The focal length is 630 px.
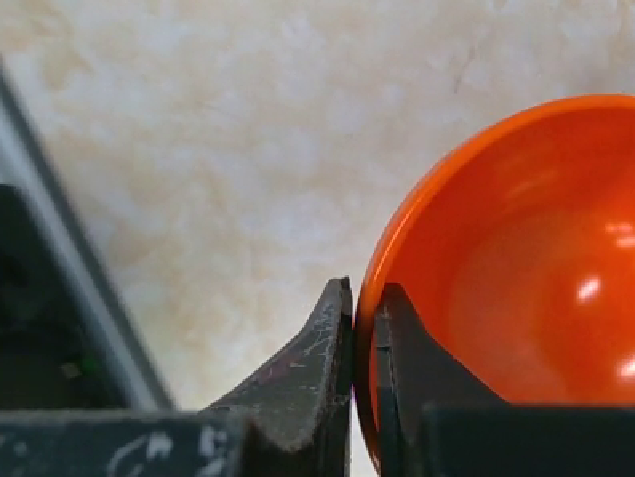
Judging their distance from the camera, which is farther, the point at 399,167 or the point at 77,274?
the point at 77,274

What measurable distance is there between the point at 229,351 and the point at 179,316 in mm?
29

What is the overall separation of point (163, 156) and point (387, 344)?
0.221m

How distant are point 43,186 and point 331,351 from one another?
10.33 inches

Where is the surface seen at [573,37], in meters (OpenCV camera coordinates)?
(0.104, -0.082, 0.242)

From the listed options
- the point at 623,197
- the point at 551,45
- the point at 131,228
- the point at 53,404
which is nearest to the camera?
the point at 623,197

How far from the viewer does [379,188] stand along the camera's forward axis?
0.270 m

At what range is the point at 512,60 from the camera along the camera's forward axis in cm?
25.0

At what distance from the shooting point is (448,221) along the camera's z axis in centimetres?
16.0

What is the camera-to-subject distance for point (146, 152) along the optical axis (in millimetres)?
305

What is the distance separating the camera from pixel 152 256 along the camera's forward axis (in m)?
0.305

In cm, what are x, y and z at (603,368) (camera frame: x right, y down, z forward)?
(8.3, 3.8, 17.5)

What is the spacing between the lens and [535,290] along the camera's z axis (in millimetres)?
177

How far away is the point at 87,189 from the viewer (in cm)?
31.5

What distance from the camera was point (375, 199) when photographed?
271 millimetres

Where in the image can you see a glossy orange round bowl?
(595, 268)

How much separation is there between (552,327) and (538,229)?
3.0 centimetres

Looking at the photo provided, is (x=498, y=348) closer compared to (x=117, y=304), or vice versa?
(x=498, y=348)
